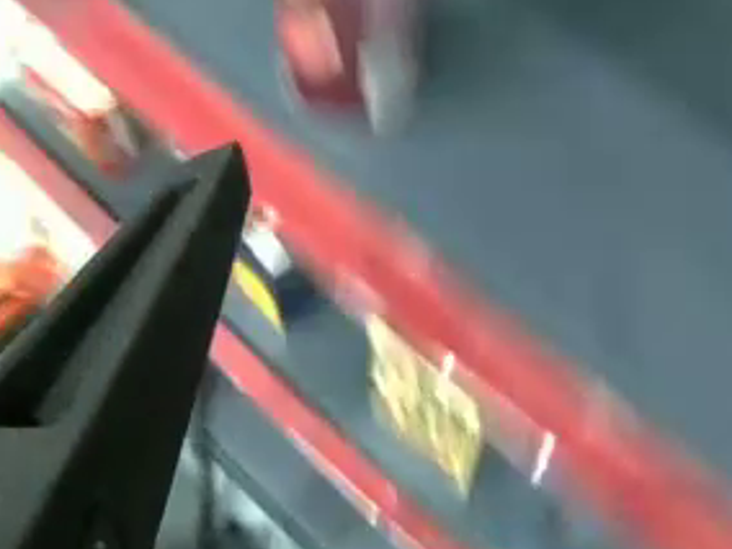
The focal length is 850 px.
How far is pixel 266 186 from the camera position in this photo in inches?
15.59

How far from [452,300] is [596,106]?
0.409ft

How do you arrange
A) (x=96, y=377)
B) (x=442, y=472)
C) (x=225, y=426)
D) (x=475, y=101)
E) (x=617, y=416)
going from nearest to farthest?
(x=96, y=377) < (x=617, y=416) < (x=475, y=101) < (x=442, y=472) < (x=225, y=426)

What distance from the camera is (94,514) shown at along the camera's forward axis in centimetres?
8.5

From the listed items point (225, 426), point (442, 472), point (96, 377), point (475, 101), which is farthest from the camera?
point (225, 426)

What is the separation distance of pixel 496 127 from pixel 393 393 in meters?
0.353

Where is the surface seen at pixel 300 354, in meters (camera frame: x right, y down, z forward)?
(-0.053, 0.070, 0.792)

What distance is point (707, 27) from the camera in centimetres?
41.6

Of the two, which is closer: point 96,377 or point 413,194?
point 96,377

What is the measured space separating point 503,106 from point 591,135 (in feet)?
0.143

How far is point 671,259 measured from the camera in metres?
0.353

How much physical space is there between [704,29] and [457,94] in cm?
14.1

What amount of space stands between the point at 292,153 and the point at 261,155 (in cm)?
1.7

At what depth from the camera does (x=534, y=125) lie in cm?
38.8

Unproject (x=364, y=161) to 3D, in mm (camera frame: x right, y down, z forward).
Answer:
(1, -50, 380)

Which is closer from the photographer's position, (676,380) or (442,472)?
(676,380)

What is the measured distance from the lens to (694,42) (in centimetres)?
41.1

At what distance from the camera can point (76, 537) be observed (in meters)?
0.081

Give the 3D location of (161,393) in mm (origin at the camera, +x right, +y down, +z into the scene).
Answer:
(-21, 13, 99)

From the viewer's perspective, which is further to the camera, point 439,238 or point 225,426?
point 225,426

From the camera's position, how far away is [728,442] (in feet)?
1.035

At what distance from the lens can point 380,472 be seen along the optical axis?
29.42 inches

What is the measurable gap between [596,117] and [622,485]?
168 mm
